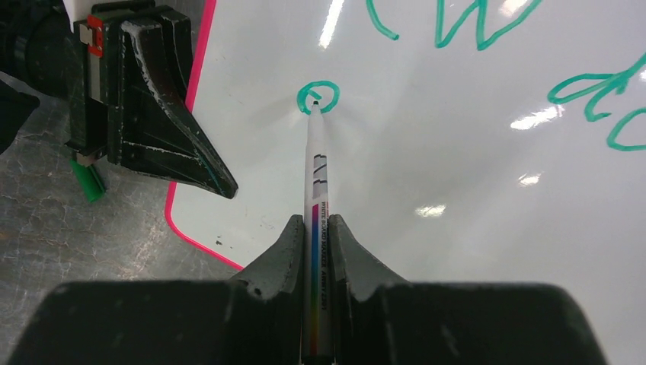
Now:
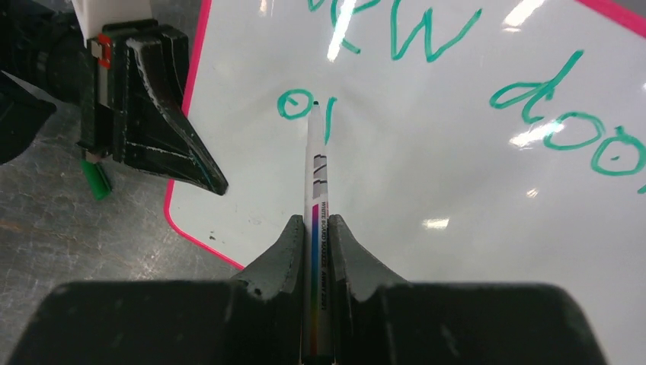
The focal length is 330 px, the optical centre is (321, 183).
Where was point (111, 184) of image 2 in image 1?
[105, 184]
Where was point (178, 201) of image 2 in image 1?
[180, 202]
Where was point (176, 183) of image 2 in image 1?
[179, 185]
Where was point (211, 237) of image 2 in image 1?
[218, 242]
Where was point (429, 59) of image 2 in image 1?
[480, 47]
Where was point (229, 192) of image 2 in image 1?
[239, 194]
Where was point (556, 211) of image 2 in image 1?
[611, 218]
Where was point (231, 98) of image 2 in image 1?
[243, 91]
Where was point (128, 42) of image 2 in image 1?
[123, 26]
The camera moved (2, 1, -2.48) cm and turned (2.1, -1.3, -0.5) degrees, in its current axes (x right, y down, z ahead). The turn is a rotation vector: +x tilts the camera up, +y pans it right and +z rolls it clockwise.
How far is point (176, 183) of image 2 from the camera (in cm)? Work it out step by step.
Same point in image 1: (179, 185)
Lens distortion: small
With the camera's turn undone = (179, 185) rotated by (-2.1, 1.3, 0.5) degrees = (188, 196)
Parallax in y = 196 - 183 = 13 px
Pixels from centre = 196 - 183 = 13 px
Depth = (focal length · move down - pixels from centre · move ahead) / parallax = (330 · 1 - 13 · (-2.48)) / 13 = (330 - (-32.24)) / 13 = 362.24 / 13 = 27.9 cm
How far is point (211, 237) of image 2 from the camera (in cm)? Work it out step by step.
Same point in image 1: (218, 242)
Lens distortion: small
With the camera's turn undone = (218, 242) rotated by (-2.1, 1.3, 0.5) degrees = (225, 253)
Parallax in y = 253 - 237 = 16 px
Pixels from centre = 253 - 183 = 70 px
Depth = (focal length · move down - pixels from centre · move ahead) / parallax = (330 · 1 - 70 · (-2.48)) / 16 = (330 - (-173.6)) / 16 = 503.6 / 16 = 31.5 cm
